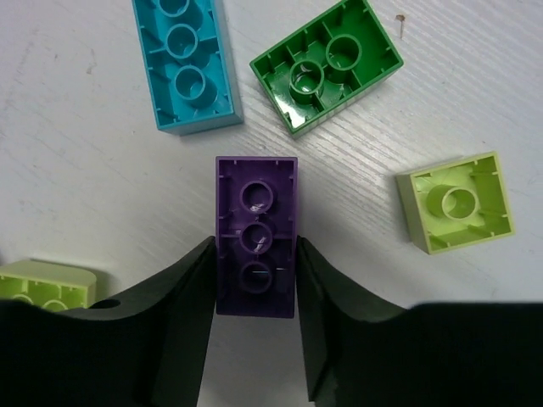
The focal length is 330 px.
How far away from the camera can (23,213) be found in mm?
163

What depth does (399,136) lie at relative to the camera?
142 mm

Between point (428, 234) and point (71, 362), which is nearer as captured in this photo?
point (71, 362)

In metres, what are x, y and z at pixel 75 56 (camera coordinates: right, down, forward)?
(-0.092, -0.071, 0.153)

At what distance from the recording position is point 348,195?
0.147 meters

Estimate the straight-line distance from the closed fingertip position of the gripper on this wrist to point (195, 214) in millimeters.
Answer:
33

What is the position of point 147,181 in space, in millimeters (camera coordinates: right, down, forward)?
(-58, -13, 155)

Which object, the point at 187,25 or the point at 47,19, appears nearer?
the point at 187,25

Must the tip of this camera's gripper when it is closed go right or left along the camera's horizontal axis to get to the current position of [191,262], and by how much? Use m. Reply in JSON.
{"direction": "left", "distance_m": 0.021}

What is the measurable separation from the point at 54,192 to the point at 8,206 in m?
0.026

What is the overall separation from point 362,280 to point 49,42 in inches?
7.17

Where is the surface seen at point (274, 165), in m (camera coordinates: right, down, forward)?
(0.001, -0.017, 0.130)

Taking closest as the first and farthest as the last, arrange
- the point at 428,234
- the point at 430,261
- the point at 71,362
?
1. the point at 71,362
2. the point at 428,234
3. the point at 430,261

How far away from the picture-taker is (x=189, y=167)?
0.501 feet

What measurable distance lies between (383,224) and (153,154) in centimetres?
10.9

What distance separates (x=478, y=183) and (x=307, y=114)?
74 mm

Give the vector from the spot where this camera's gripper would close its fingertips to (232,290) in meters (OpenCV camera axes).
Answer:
(-0.009, 0.017, -0.015)

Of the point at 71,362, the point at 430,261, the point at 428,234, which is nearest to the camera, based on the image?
the point at 71,362

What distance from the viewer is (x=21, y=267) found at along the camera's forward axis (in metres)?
0.151

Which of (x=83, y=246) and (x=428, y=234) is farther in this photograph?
(x=83, y=246)

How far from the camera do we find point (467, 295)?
146mm

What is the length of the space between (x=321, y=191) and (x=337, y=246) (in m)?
0.026

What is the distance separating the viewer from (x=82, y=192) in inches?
6.27

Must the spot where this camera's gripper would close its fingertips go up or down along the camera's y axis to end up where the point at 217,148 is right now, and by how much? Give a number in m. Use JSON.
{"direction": "up", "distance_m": 0.044}

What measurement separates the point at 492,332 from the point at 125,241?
6.20 inches

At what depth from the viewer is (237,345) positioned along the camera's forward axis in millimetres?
159

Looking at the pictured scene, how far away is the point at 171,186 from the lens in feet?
0.506
